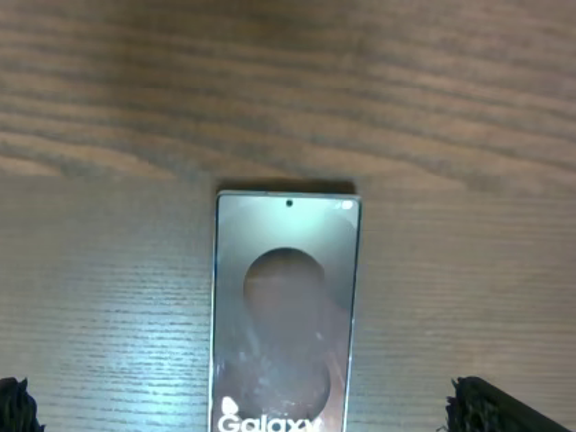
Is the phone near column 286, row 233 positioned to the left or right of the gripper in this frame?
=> Right
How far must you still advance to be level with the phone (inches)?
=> 5.6 inches
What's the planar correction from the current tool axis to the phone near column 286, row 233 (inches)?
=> Right by 1.0 inches, down by 0.9 inches
